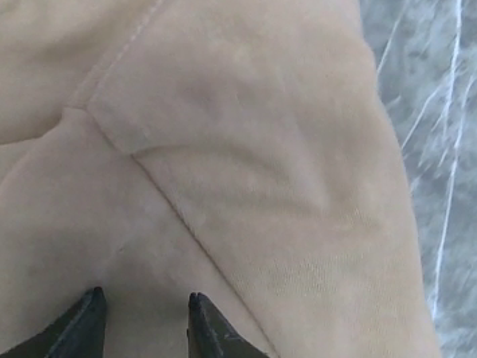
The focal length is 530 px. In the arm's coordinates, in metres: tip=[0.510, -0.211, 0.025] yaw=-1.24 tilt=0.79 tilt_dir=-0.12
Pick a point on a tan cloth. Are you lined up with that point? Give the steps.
Tan cloth: at (3, 115)
Where the gripper would land if it went straight down: (137, 297)
Error right in the image ≈ -0.035 m
Error up in the image ≈ 0.052 m
Image right, in the arm's axes = (cos(yaw), sin(yaw)) = (cos(-1.24), sin(-1.24)) = (0.325, -0.946)
Image up, in the arm's axes = (-sin(yaw), cos(yaw)) = (0.946, 0.325)
Move = error right × image right + error up × image up = -0.035 × (0.325, -0.946) + 0.052 × (0.946, 0.325) = (0.038, 0.050) m
Target = tip + move = (0.510, -0.211) + (0.038, 0.050) = (0.548, -0.161) m
Length of the move = √(0.038² + 0.050²) = 0.063 m
Lined up (within 0.02 m)? 0.063 ≥ 0.02, so no
